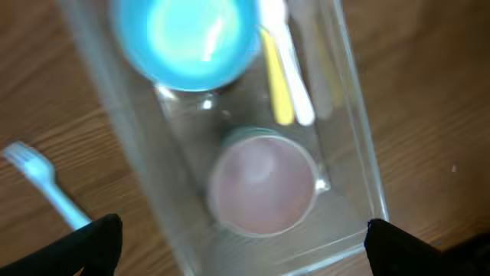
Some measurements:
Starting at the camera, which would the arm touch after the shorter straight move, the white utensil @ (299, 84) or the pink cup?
the pink cup
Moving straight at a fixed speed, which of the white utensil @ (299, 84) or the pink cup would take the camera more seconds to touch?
the white utensil
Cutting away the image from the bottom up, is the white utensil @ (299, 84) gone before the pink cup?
no
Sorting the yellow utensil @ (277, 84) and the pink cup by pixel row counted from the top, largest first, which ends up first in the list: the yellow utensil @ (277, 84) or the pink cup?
the pink cup
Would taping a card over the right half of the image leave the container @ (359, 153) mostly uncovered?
no
